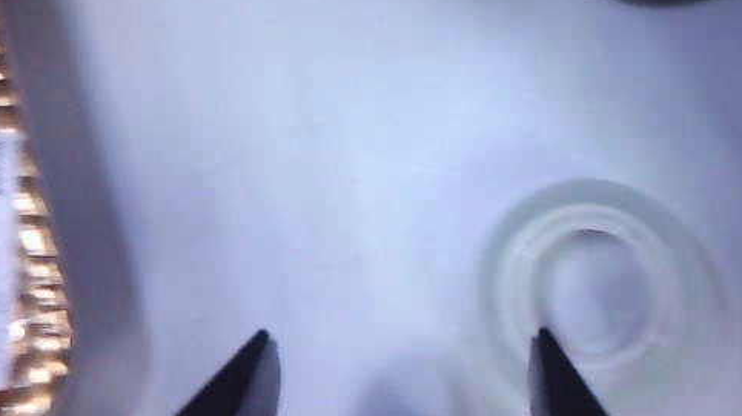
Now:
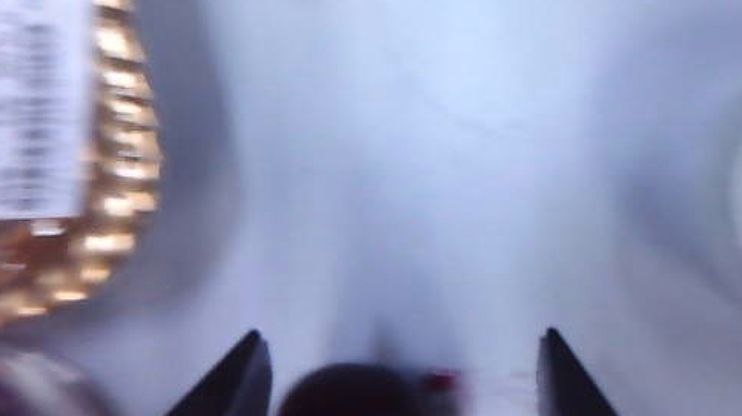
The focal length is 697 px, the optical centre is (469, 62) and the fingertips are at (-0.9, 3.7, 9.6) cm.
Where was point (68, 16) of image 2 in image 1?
out of view
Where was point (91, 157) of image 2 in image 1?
[16, 337]
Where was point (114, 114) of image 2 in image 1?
[35, 300]
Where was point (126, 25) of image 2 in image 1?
[43, 227]
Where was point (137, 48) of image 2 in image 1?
[51, 244]
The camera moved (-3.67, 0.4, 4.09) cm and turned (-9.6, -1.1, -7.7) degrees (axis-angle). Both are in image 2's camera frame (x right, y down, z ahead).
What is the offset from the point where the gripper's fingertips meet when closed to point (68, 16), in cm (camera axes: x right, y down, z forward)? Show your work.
Same point in image 1: out of view, so can't triangulate
Estimated depth ≈ 13.0 cm
Right of the camera = (x − centre x) × depth / focal length = (68 − 469) × 13.0 / 697 = -7.5 cm
Down from the camera = (y − centre y) × depth / focal length = (16 − 62) × 13.0 / 697 = -0.9 cm
From the fingertips = (right, down, depth) − fingertips = (-7.5, -0.9, 13.0) − (-0.9, 3.7, 9.6) = (-6.6, -4.6, 3.4) cm
Would the fingertips close on that exact spot? no
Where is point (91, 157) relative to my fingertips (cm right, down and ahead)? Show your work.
Same point in image 1: (16, 337)
Lens distortion: small
Without the rotation = (16, 337) rotated by (9.6, 1.1, 7.7) degrees = (30, 150)
Disparity in x = 30 − 91 = -61 px
Pixels from centre = 30 − 469 = -439 px
Depth = (focal length × move right − pixels from centre × move ahead) / disparity = (697 × (-3.67) − (-439) × 4.09) / (-61) = (-2557.99 − (-1795.51)) / (-61) = -762.48 / (-61) = 12.5 cm
Right of the camera = (x − centre x) × depth / focal length = (91 − 469) × 12.5 / 697 = -6.8 cm
Down from the camera = (y − centre y) × depth / focal length = (157 − 62) × 12.5 / 697 = 1.7 cm
From the fingertips = (right, down, depth) − fingertips = (-6.8, 1.7, 12.5) − (-0.9, 3.7, 9.6) = (-5.9, -2.0, 2.9) cm
Would the fingertips close on that exact spot? no
